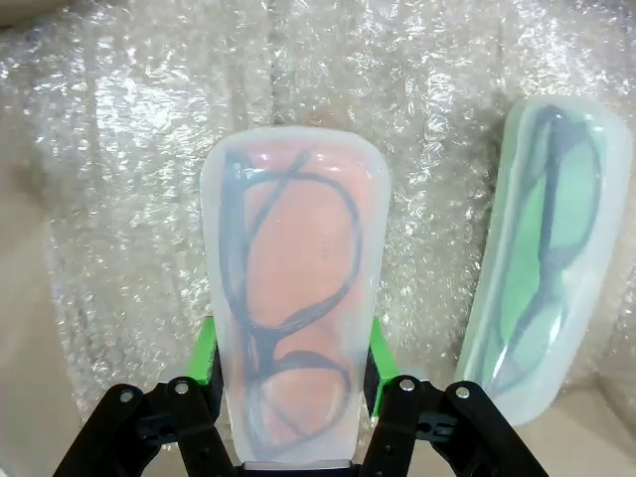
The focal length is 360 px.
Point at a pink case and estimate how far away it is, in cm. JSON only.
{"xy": [294, 258], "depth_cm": 11.8}
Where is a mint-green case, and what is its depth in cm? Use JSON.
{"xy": [545, 247], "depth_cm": 12.1}
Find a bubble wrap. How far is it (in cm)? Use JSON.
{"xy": [119, 149], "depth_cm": 13.0}
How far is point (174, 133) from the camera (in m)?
0.127
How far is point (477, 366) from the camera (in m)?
0.149
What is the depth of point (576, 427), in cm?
16.3
